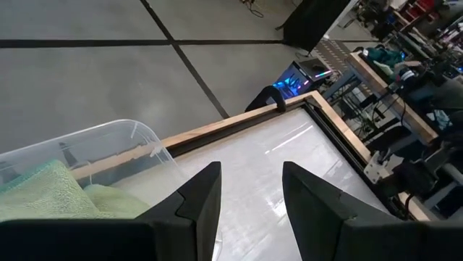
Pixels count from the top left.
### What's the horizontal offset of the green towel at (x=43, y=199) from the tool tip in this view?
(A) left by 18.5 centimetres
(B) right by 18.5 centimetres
(A) left by 18.5 centimetres

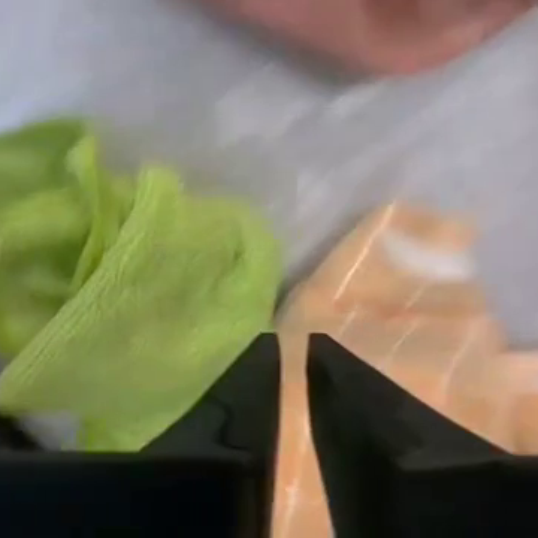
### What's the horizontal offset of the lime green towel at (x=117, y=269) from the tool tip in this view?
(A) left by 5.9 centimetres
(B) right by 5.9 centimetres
(A) left by 5.9 centimetres

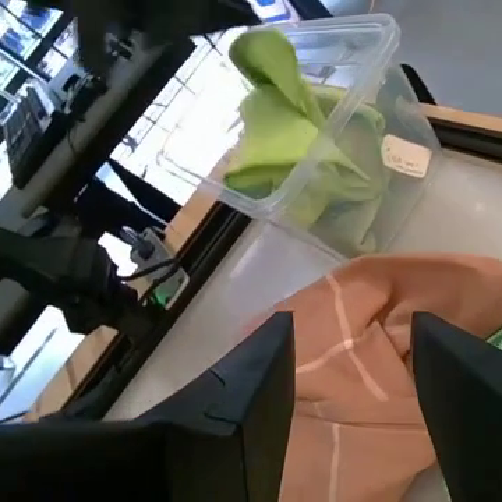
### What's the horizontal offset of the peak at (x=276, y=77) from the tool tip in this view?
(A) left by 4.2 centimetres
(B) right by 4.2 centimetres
(A) left by 4.2 centimetres

